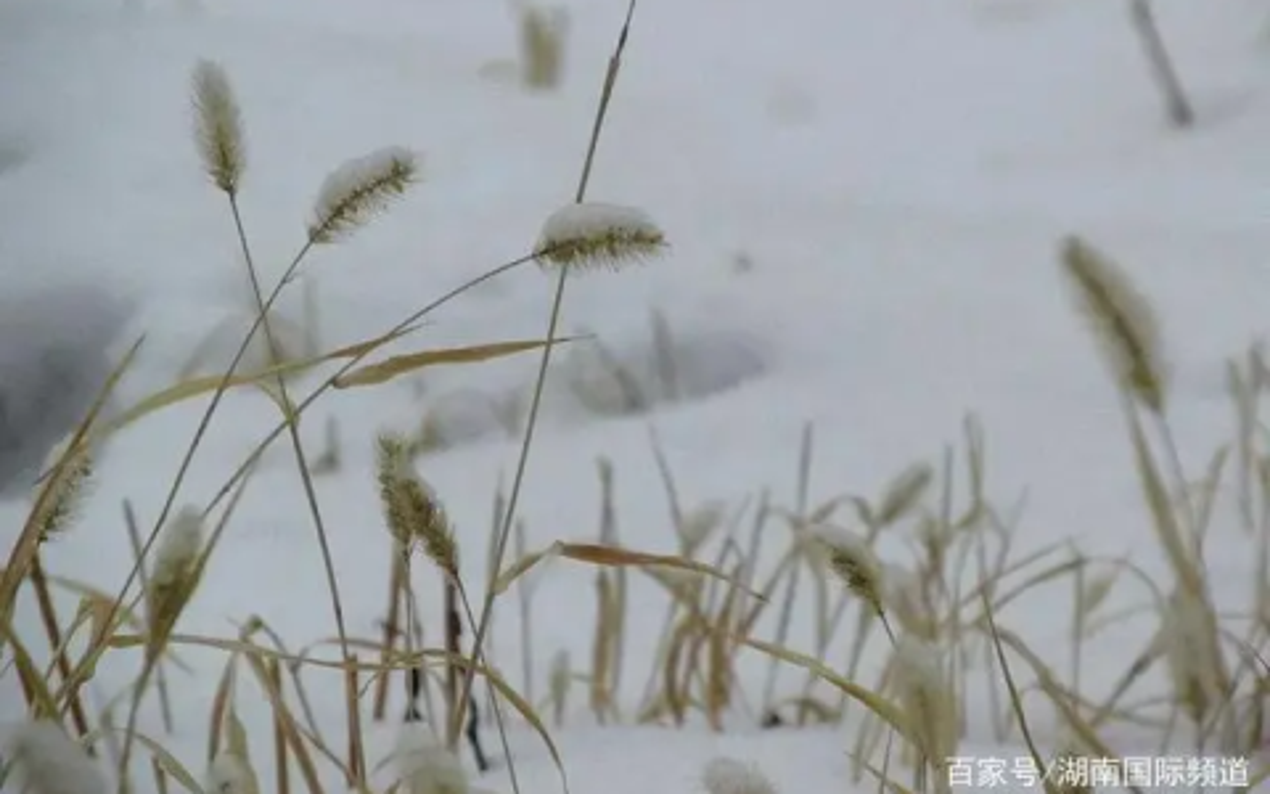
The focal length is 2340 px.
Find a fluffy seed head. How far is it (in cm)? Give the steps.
Location: (1120, 321)
Endpoints: (1075, 239), (1162, 408)
Span in pixels = √((1162 - 1075)² + (408 - 239)²) = 190 px
Actual span ≈ 6.0 cm
Distance = focal length · actual span / span in pixels = 2340 · 6.0 / 190 = 73.9 cm
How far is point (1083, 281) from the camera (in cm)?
74.4
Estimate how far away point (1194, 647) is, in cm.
76.6
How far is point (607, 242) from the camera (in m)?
0.613
